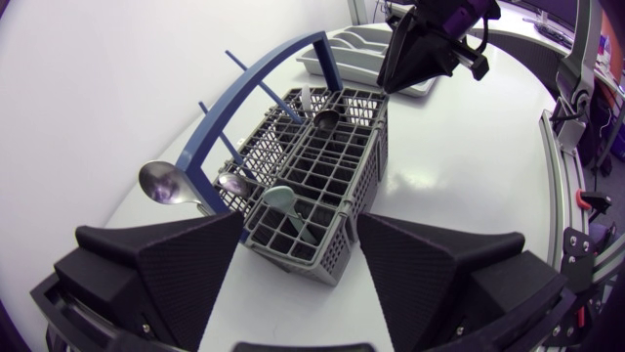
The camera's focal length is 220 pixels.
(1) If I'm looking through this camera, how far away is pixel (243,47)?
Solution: About 27.5 inches from the camera.
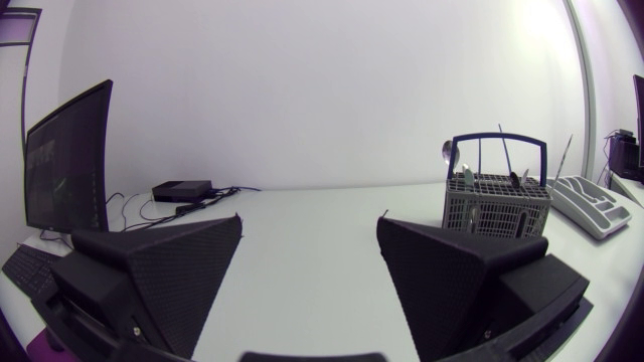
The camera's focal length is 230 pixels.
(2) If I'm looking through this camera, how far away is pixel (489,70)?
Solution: About 25.4 inches from the camera.
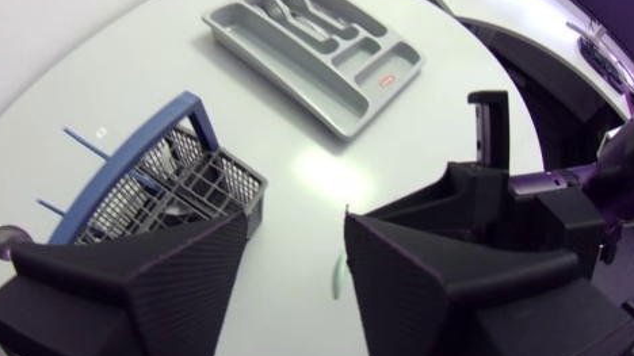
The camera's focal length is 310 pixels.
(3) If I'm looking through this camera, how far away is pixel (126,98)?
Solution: About 17.5 inches from the camera.
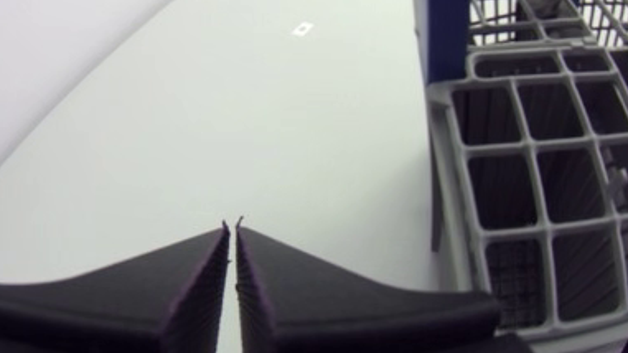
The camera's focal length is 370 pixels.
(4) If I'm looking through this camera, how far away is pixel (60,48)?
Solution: About 15.3 inches from the camera.
